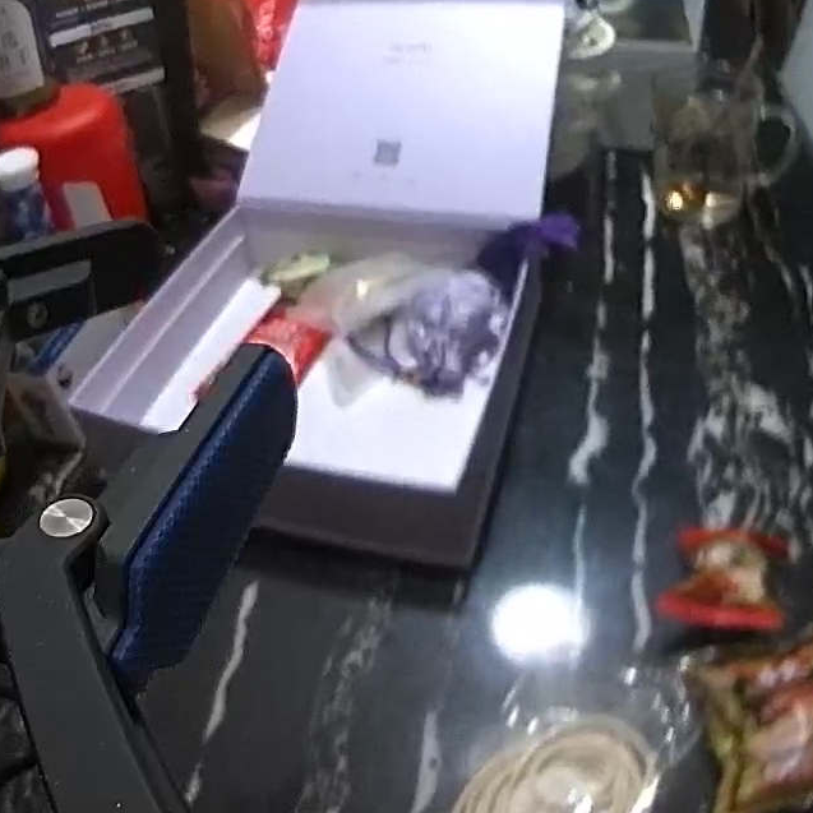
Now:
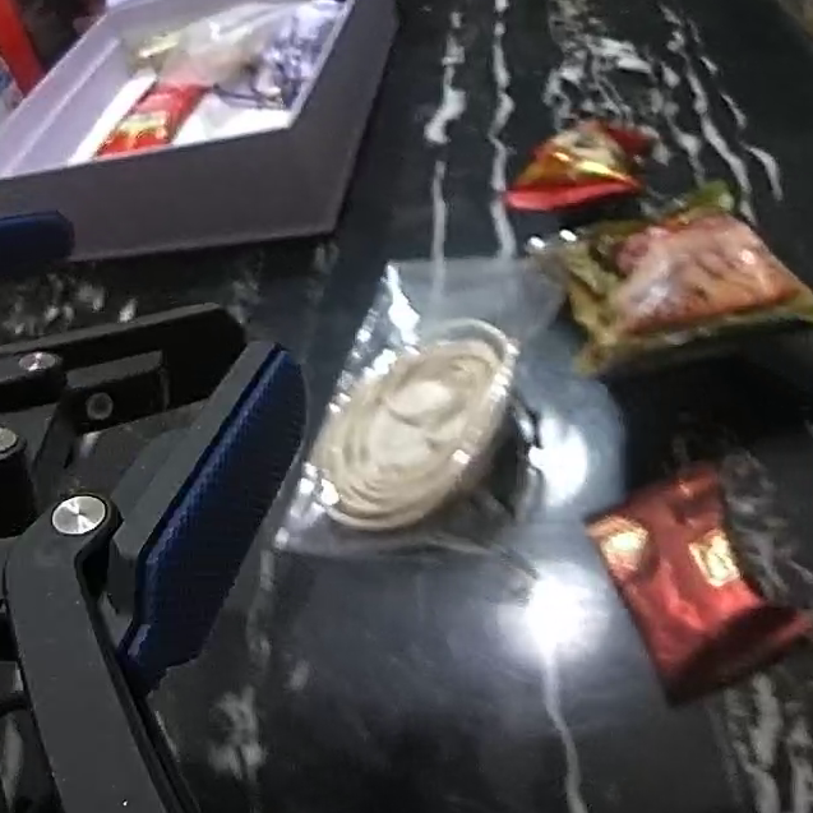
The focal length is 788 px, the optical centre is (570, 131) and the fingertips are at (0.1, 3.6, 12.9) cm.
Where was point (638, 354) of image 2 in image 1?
[768, 812]
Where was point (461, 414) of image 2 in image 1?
out of view
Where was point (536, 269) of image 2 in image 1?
[677, 682]
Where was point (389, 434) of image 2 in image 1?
out of view
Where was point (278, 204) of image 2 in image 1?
[416, 525]
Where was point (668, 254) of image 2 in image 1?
[807, 722]
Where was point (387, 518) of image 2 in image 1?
out of view
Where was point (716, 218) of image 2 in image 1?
out of view
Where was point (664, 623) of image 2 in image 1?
out of view
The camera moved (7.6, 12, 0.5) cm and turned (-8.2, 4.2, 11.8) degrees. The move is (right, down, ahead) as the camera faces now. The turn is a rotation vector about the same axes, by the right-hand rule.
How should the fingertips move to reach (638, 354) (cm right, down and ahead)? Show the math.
Match in image 1: (768, 812)
Lens distortion: too large to triangulate
Estimated depth: about 22.1 cm
Right of the camera: about 2.0 cm
Down from the camera: about 6.5 cm
Offset = (right, down, depth) - fingertips = (2.0, 6.5, 22.1) - (0.1, 3.6, 12.9) = (1.9, 2.9, 9.2) cm
If I closed now, would that point be between the fingertips? no
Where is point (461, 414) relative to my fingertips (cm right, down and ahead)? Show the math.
Match in image 1: out of view, so can't triangulate
Estimated depth: about 23.2 cm
Right of the camera: about -3.4 cm
Down from the camera: about 8.8 cm
Offset = (right, down, depth) - fingertips = (-3.4, 8.8, 23.2) - (0.1, 3.6, 12.9) = (-3.5, 5.2, 10.3) cm
If I closed now, would that point be between the fingertips? no
